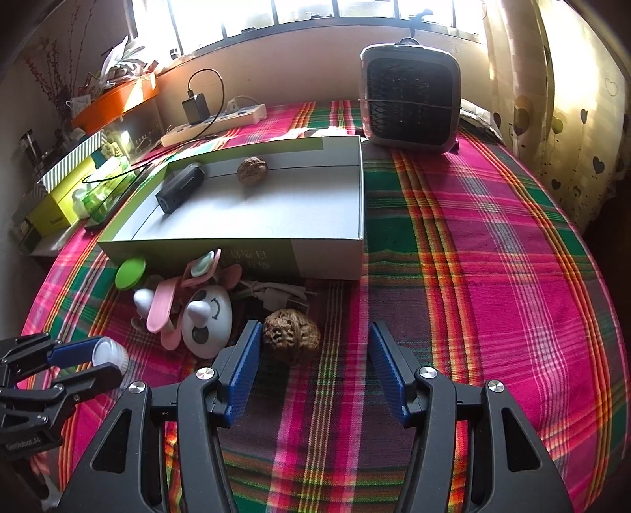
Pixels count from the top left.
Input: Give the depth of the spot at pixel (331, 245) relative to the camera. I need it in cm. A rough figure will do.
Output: About 13 cm
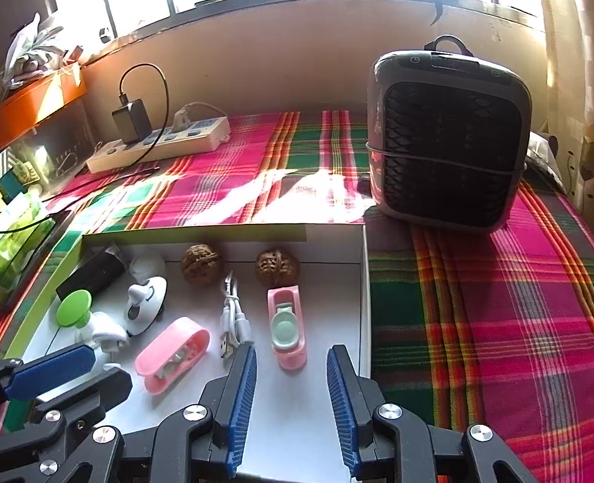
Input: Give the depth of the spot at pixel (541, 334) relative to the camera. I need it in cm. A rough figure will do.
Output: About 14 cm
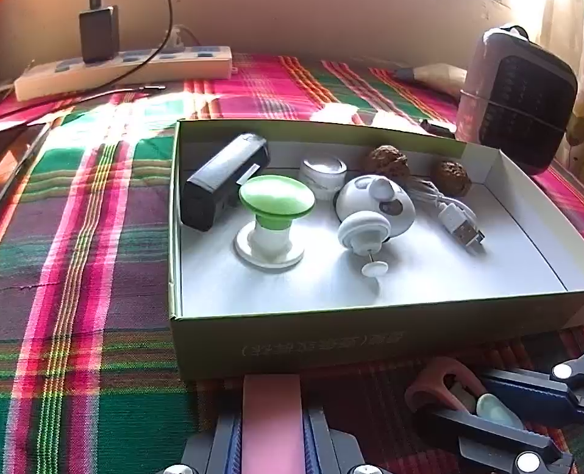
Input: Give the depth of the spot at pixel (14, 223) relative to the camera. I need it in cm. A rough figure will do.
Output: About 18 cm
